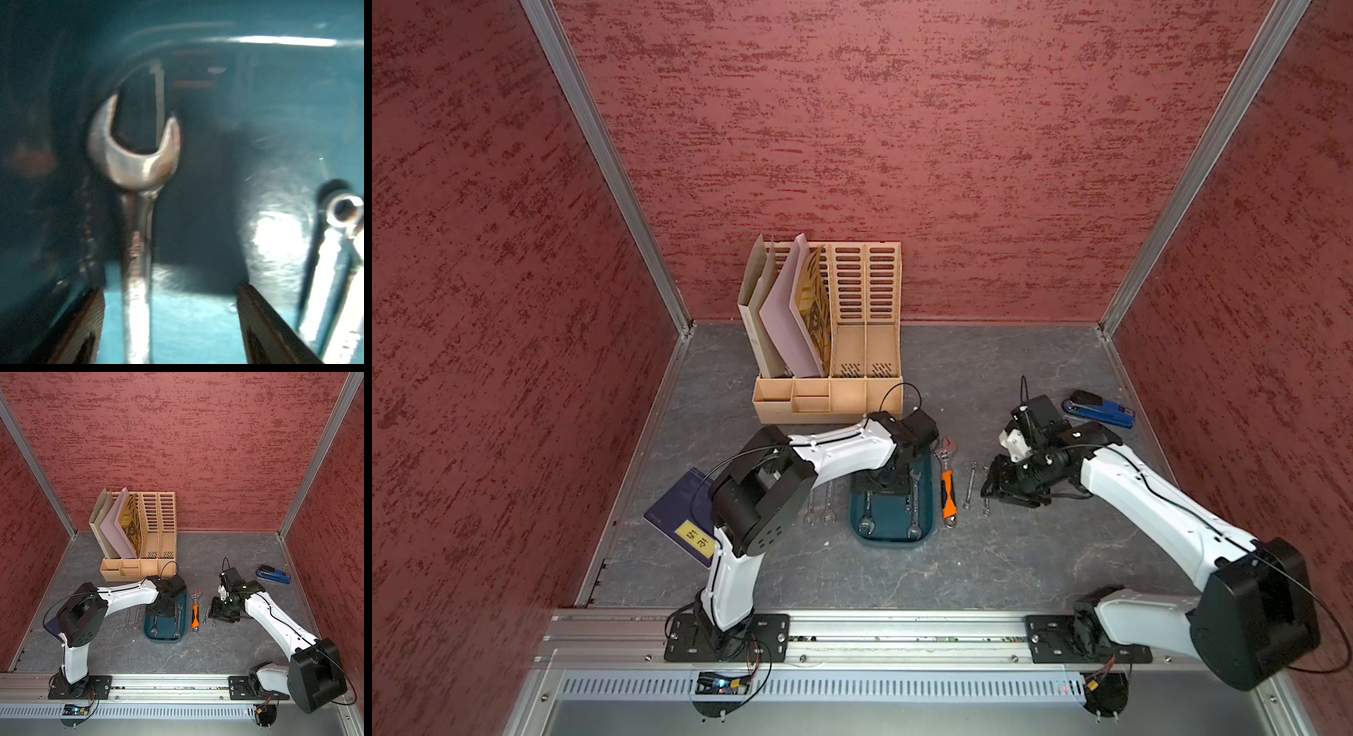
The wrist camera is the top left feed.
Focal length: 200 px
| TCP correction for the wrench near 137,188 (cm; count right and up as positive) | -1, 5 |
